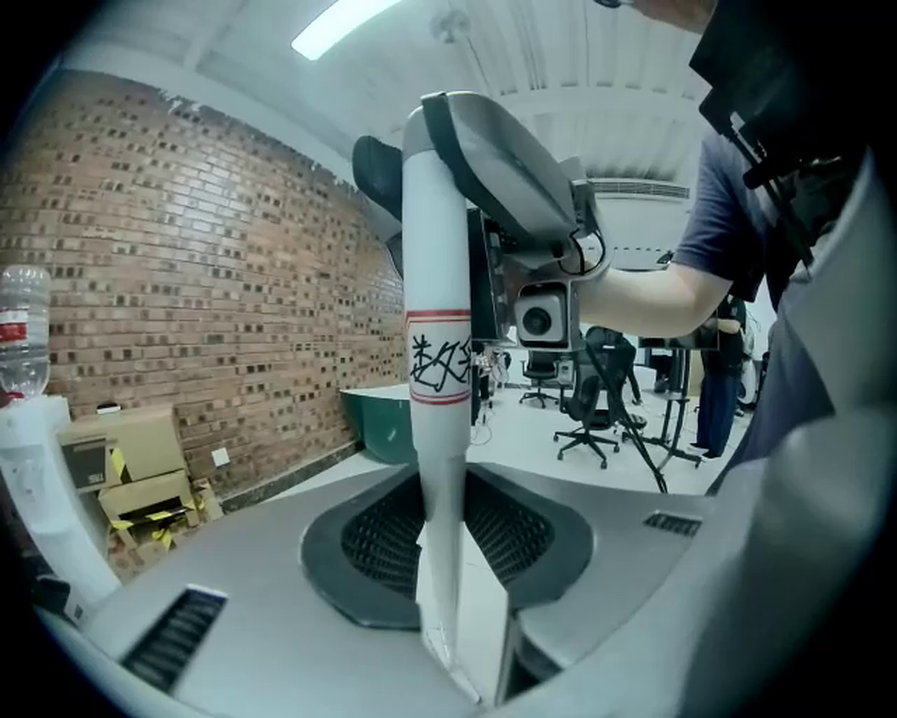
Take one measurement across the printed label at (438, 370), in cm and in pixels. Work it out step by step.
Actual size ≈ 3.5 cm
Opposite edges: (438, 310), (438, 404)
Size in the image = 404 − 310 = 94 px
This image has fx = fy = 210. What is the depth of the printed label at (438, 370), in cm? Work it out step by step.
Distance from the camera = focal length × actual size / size in the image = 210 × 3.5 / 94 = 7.8 cm
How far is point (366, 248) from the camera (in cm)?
183.9
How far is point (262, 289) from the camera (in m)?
1.048
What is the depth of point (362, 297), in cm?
184.2
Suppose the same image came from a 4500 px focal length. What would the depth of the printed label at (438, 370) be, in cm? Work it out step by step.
Distance from the camera = focal length × actual size / size in the image = 4500 × 3.5 / 94 = 167.6 cm
